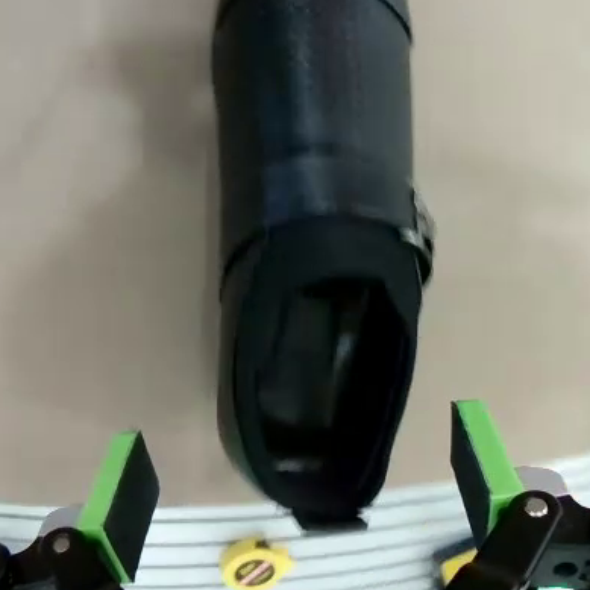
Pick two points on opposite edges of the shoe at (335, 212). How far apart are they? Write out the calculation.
True span ≈ 7.3 cm
Edge pixels: (220, 215), (426, 211)
Span in the image = √((426 − 220)² + (215 − 211)²) = 206 px
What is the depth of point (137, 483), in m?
0.12
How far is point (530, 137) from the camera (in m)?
0.28
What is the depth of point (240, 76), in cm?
18.9
